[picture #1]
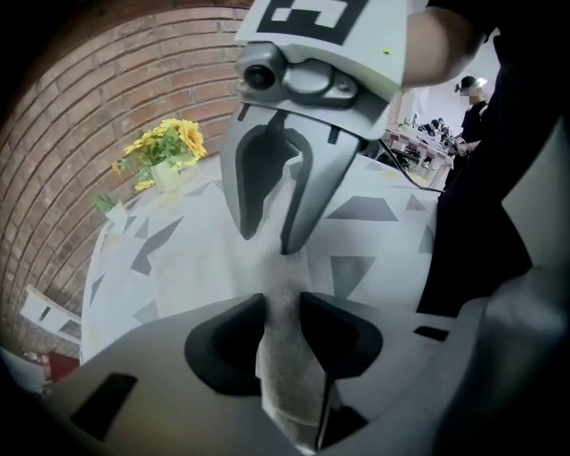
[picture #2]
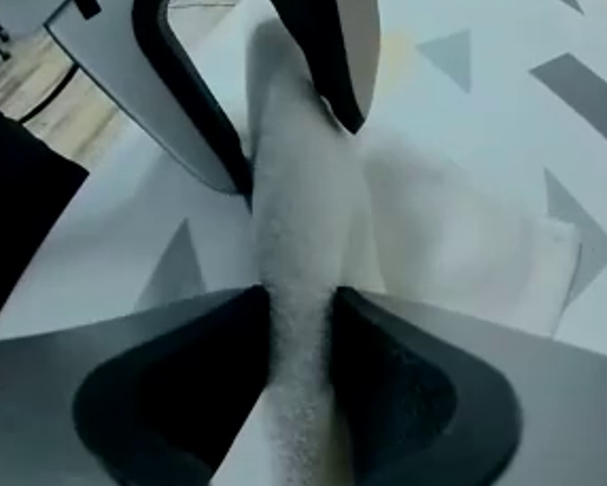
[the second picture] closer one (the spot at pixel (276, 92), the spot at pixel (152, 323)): spot at pixel (152, 323)
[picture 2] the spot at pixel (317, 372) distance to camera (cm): 12
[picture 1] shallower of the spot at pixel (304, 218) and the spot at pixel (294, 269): spot at pixel (304, 218)
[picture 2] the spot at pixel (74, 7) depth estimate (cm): 6
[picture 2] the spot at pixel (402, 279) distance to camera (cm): 14
